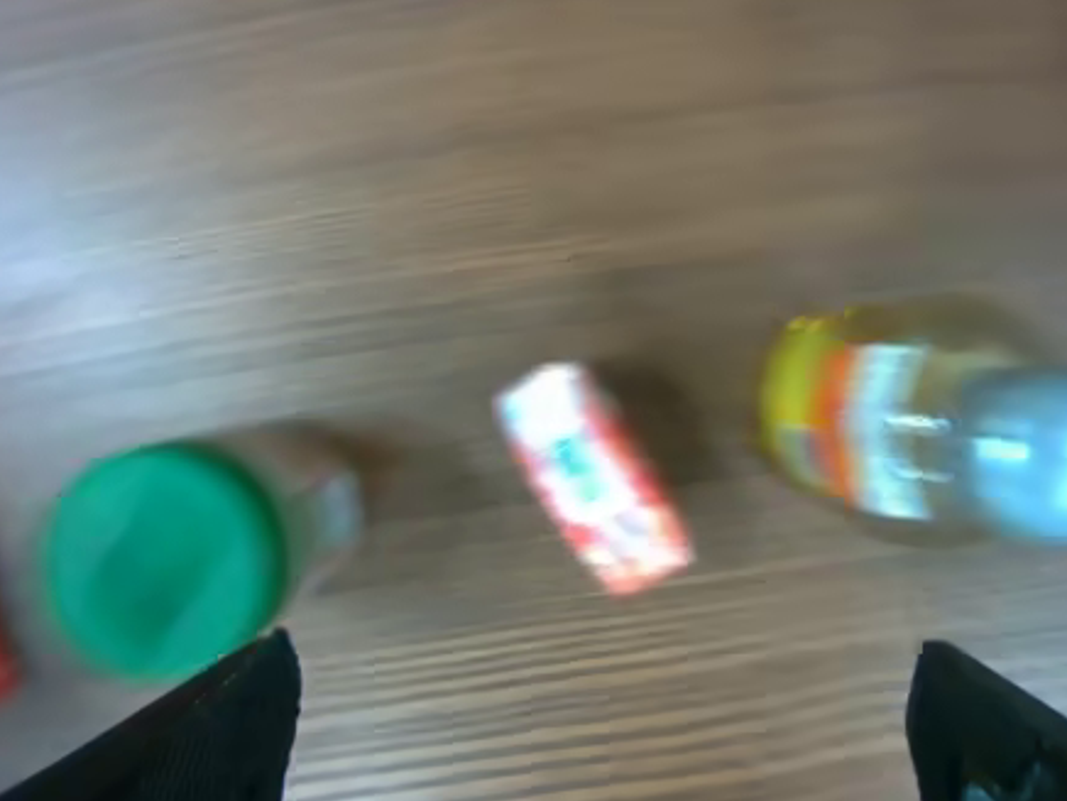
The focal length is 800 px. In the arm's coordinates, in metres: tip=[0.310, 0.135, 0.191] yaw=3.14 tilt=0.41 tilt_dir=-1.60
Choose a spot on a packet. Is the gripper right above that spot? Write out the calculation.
Packet: at (598, 510)
Spot straight below the gripper: (597, 491)
Error right in the picture ≈ 0.000 m
Error up in the picture ≈ -0.006 m
Picture right, in the arm's axes = (cos(yaw), sin(yaw)) = (cos(3.14), sin(3.14)) = (-1.000, 0.002)
Picture up, in the arm's axes = (-sin(yaw), cos(yaw)) = (-0.002, -1.000)
Move = error right · picture right + error up · picture up = 0.000 · (-1.000, 0.002) + (-0.006) · (-0.002, -1.000) = (0.000, 0.006) m
Goal = tip + move = (0.310, 0.135) + (0.000, 0.006) = (0.310, 0.141) m
Distance to move = √(0.000² + 0.006²) = 0.006 m
Lined up (within 0.02 m)? 0.006 < 0.02, so yes
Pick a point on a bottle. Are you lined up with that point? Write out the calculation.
Bottle: at (940, 427)
Spot straight below the gripper: (597, 491)
Error right in the picture ≈ 0.065 m
Error up in the picture ≈ 0.027 m
Picture right, in the arm's axes = (cos(yaw), sin(yaw)) = (cos(3.14), sin(3.14)) = (-1.000, 0.002)
Picture up, in the arm's axes = (-sin(yaw), cos(yaw)) = (-0.002, -1.000)
Move = error right · picture right + error up · picture up = 0.065 · (-1.000, 0.002) + 0.027 · (-0.002, -1.000) = (-0.065, -0.027) m
Goal = tip + move = (0.310, 0.135) + (-0.065, -0.027) = (0.245, 0.108) m
Distance to move = √((-0.065)² + (-0.027)²) = 0.070 m
Lined up (within 0.02 m)? 0.070 ≥ 0.02, so no
